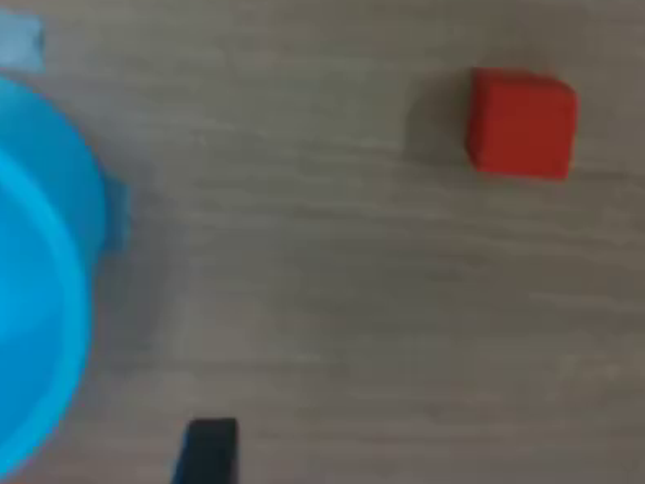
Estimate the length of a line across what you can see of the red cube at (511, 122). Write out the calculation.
Real size ≈ 3.0 cm
Endpoints: (469, 119), (576, 129)
Apparent size = √((576 − 469)² + (129 − 119)²) = 107 px
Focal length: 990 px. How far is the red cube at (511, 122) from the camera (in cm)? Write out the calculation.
Depth = focal length × real size / apparent size = 990 × 3.0 / 107 = 27.8 cm
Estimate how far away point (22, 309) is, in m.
0.302
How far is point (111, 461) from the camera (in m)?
0.323
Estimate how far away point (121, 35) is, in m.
0.293
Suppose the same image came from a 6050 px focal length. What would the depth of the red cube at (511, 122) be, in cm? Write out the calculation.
Depth = focal length × real size / apparent size = 6050 × 3.0 / 107 = 169.6 cm
